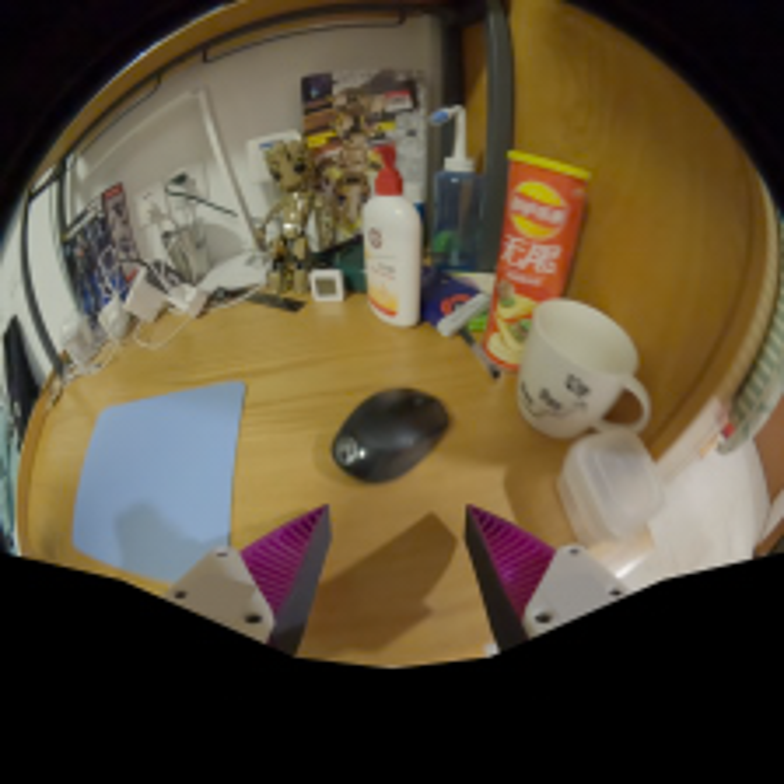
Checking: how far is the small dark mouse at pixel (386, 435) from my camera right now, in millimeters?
It's roughly 216 millimeters from the lens.
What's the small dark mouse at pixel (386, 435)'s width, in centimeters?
5.7 centimeters, roughly.
